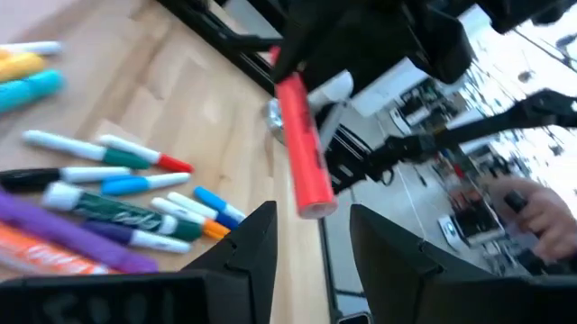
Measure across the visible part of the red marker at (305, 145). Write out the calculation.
Physical size ≈ 1.7 cm
Endpoints: (287, 150), (318, 142)
Size in the image = √((318 - 287)² + (150 - 142)²) = 32 px
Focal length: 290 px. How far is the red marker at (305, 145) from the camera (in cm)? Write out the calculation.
Distance from the camera = focal length · physical size / size in the image = 290 · 1.7 / 32 = 15.4 cm
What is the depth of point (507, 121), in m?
0.54
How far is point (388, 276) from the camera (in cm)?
7.5
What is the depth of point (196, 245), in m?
0.27
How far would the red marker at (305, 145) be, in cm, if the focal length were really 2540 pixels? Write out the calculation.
Distance from the camera = focal length · physical size / size in the image = 2540 · 1.7 / 32 = 134.9 cm
